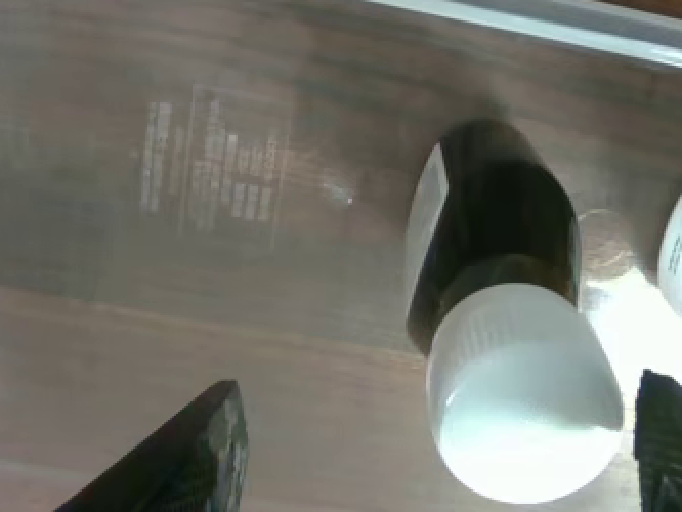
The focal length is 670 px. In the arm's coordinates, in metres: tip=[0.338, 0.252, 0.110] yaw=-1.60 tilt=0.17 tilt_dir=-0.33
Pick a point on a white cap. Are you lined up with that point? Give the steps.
White cap: pixel (525, 398)
Where the gripper would land: (399, 183)
Offset right in the image ≈ 0.018 m
Offset up in the image ≈ -0.003 m
Image right, in the arm's axes = (cos(yaw), sin(yaw)) = (cos(-1.60), sin(-1.60)) = (-0.029, -1.000)
Image up, in the arm's axes = (-sin(yaw), cos(yaw)) = (1.000, -0.029)
Move = offset right × image right + offset up × image up = 0.018 × (-0.029, -1.000) + (-0.003) × (1.000, -0.029) = (-0.004, -0.018) m
Target = tip + move = (0.338, 0.252) + (-0.004, -0.018) = (0.334, 0.234) m
Distance to move = √((-0.004)² + (-0.018)²) = 0.018 m
Lined up (within 0.02 m)? 0.018 < 0.02, so yes
